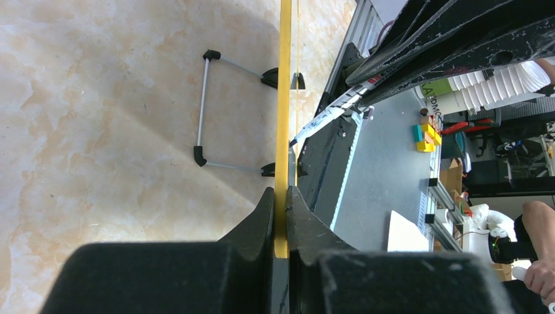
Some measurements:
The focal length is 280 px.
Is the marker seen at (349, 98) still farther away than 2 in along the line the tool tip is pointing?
yes
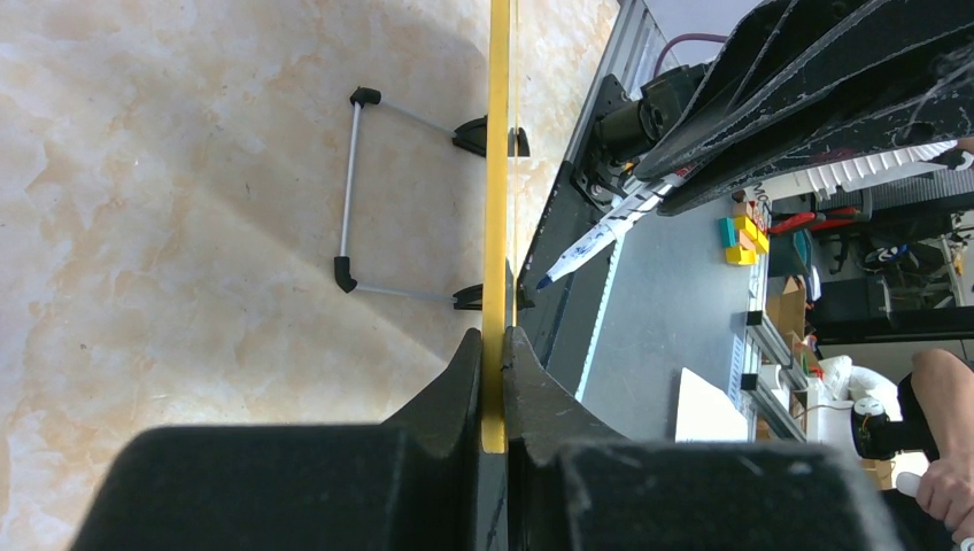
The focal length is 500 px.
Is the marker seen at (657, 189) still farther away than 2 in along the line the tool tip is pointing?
yes
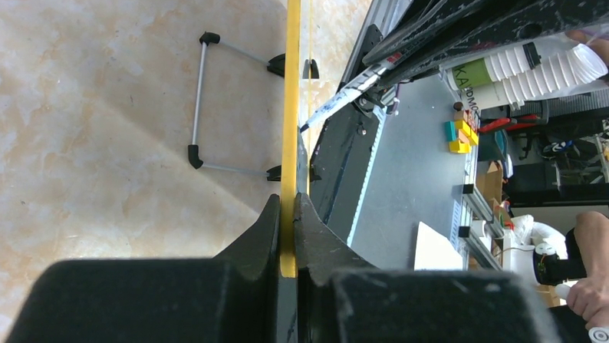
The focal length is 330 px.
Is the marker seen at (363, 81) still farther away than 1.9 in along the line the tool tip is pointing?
yes
